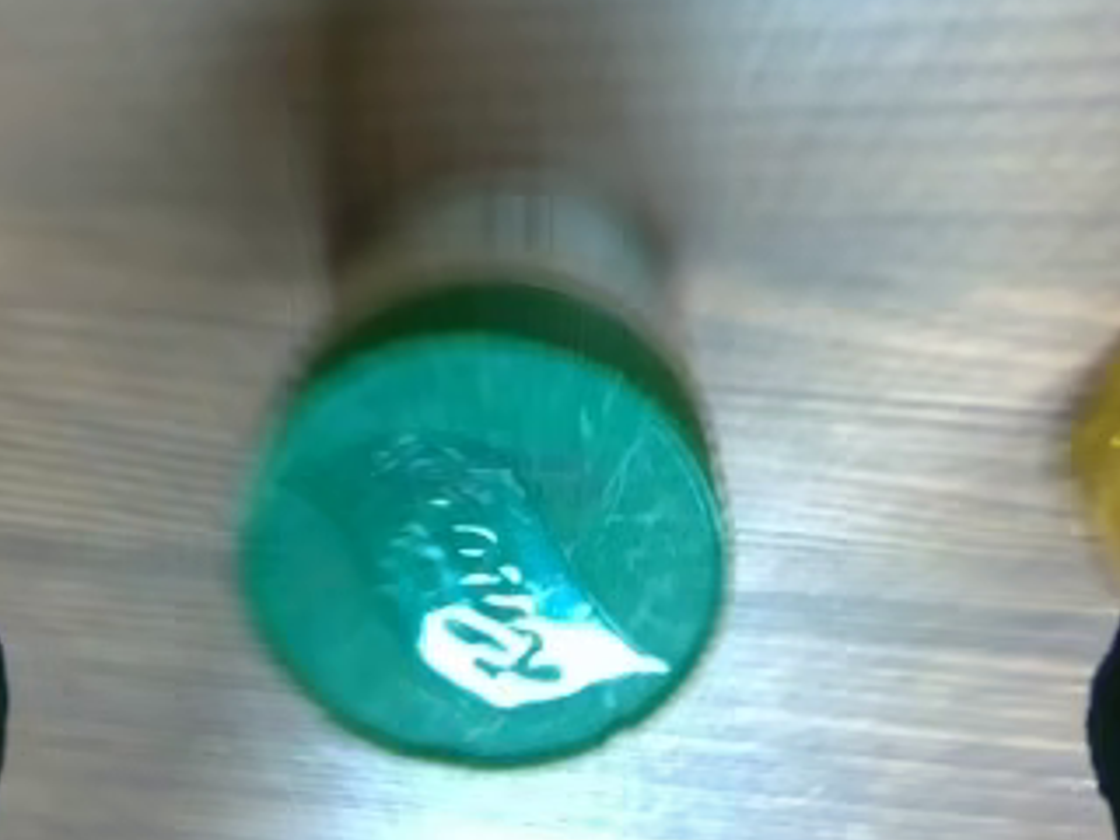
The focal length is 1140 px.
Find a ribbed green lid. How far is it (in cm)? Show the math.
Location: (484, 565)
Endpoints: (483, 285), (483, 761)
Size in the image = 761 - 285 = 476 px
Physical size ~ 7.1 cm
Depth = focal length * physical size / size in the image = 1140 * 7.1 / 476 = 17.0 cm
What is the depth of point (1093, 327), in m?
0.24
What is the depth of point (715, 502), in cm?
15.9
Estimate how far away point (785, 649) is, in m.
0.26
